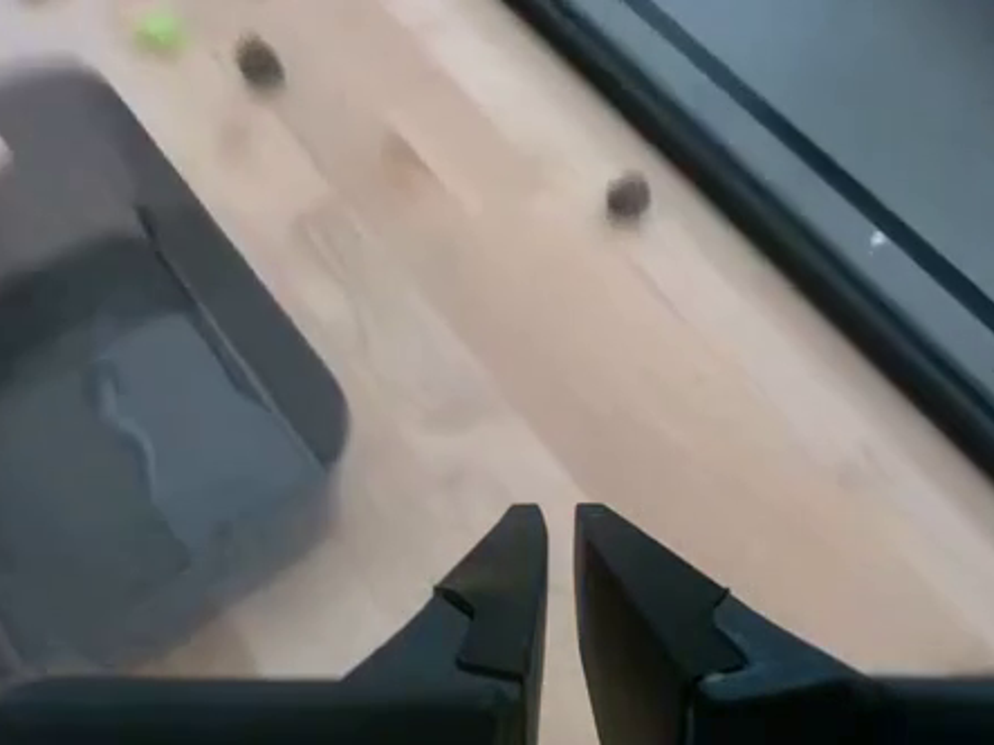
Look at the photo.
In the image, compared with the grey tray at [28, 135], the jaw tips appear lower.
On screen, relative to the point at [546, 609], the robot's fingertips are higher.
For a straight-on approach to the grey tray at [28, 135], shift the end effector 18.5 cm left and 5.6 cm up.
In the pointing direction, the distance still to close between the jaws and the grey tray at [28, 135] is 19.9 cm.
